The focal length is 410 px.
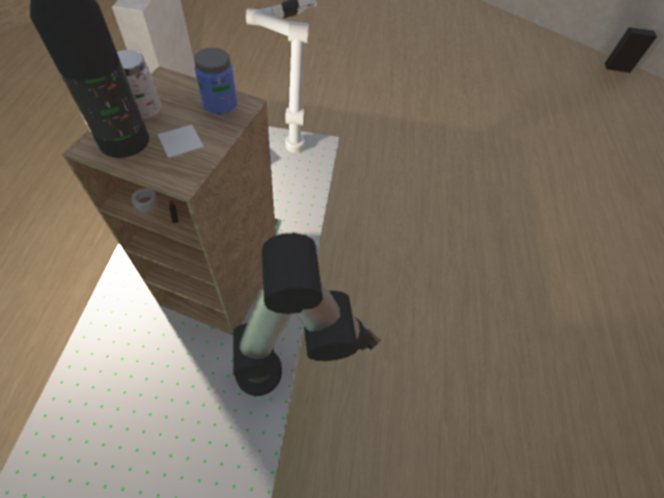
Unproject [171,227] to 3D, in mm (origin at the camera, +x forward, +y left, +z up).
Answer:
(842, 325, 43)

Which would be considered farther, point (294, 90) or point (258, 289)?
point (294, 90)

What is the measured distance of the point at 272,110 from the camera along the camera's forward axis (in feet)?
9.20

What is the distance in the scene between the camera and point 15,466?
98.5cm

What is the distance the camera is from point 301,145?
63.12 inches

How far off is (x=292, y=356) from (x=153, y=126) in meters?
0.70

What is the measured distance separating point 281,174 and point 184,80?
0.70m

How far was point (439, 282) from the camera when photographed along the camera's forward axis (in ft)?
7.07

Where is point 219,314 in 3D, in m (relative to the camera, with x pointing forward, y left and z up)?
(1.225, 0.332, -0.194)

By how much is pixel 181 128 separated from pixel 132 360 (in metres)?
0.70

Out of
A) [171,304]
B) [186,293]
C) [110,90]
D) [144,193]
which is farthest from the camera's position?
[171,304]

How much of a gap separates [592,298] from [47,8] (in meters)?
2.45

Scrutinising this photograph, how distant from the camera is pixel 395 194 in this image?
2.47 meters

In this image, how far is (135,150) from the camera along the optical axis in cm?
73.8

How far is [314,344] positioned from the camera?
0.75m

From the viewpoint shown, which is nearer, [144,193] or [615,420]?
[144,193]

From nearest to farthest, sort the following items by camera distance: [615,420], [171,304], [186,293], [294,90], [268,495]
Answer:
[268,495], [186,293], [171,304], [294,90], [615,420]

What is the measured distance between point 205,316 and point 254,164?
0.54 meters

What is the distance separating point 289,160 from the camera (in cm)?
160.0

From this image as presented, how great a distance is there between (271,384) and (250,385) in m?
0.05

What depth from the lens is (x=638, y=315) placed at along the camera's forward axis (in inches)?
83.90

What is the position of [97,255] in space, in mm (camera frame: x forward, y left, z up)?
(2099, 1189, -34)

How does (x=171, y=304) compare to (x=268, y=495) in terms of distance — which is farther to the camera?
(x=171, y=304)
